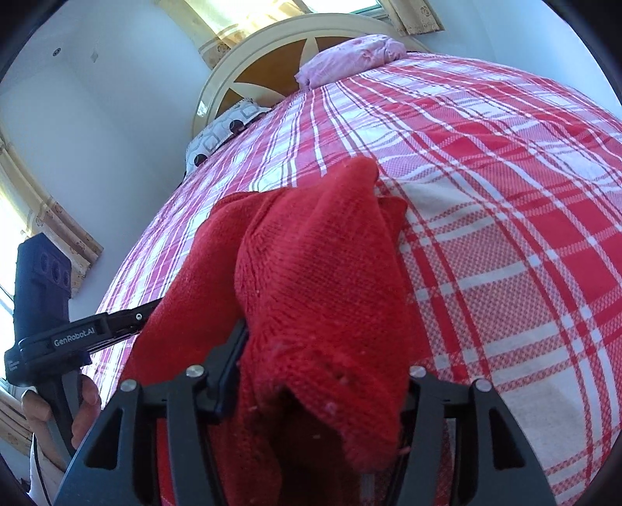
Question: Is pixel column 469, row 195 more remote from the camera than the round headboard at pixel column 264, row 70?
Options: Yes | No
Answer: No

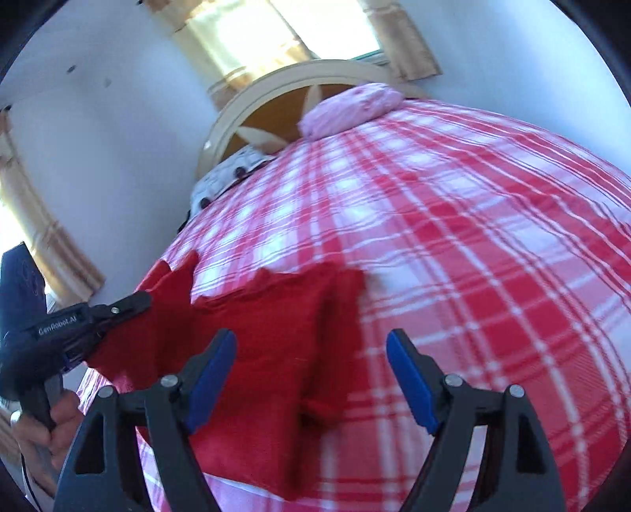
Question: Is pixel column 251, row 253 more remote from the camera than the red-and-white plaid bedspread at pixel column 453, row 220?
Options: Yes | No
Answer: Yes

